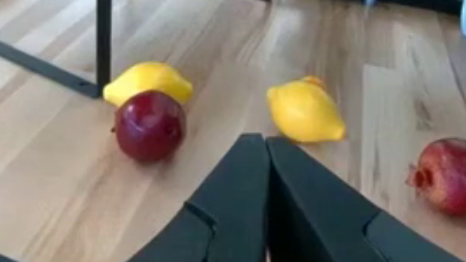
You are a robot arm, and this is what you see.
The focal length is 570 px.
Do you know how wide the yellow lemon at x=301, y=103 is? 46 mm
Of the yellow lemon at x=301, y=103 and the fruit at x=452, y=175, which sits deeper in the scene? the yellow lemon
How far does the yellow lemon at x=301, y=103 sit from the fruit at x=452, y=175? 113 mm
